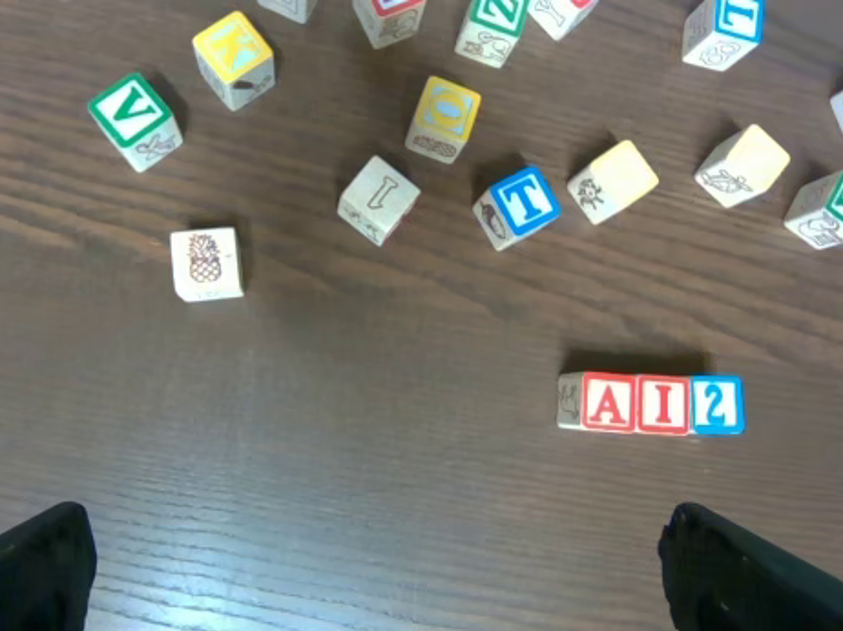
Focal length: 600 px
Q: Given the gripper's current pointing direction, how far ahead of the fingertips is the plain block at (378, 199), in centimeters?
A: Roughly 22.5 cm.
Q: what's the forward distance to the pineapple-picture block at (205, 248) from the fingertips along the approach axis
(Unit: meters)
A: 0.200 m forward.
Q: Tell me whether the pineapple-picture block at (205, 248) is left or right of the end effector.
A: Left for the pineapple-picture block at (205, 248).
